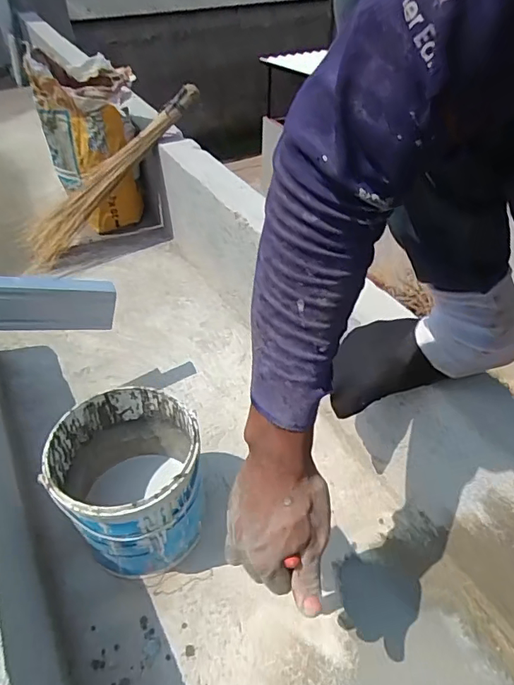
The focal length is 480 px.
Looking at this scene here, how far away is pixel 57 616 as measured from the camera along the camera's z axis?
583 mm

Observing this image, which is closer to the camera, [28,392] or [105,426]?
[105,426]

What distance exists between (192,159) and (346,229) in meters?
0.821

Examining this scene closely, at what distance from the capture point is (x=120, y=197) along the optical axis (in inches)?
46.17

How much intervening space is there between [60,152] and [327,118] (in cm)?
103.9

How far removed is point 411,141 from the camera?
0.240 m

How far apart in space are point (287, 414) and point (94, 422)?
1.242 feet

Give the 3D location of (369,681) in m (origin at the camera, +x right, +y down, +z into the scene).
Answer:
(0.131, 0.395, 0.555)

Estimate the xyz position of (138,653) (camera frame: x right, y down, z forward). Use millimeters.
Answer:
(-142, 372, 570)

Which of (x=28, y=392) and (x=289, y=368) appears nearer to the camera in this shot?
(x=289, y=368)

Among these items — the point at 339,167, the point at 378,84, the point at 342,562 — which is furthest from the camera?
the point at 342,562

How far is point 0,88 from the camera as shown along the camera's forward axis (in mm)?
1948

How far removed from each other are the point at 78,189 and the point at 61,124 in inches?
5.58

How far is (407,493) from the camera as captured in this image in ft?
2.288

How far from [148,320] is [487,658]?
78.4cm

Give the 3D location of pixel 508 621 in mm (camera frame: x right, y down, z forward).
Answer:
(313, 347, 592)

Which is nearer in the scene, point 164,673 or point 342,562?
point 164,673

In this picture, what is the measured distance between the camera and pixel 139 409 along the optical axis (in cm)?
66.4

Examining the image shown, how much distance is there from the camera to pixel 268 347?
35.0 centimetres

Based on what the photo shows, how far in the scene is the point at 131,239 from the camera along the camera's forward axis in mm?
1218

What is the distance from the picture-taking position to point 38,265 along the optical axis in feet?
3.632

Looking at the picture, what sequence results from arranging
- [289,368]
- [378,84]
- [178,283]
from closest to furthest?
[378,84] < [289,368] < [178,283]

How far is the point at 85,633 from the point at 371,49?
0.665 metres
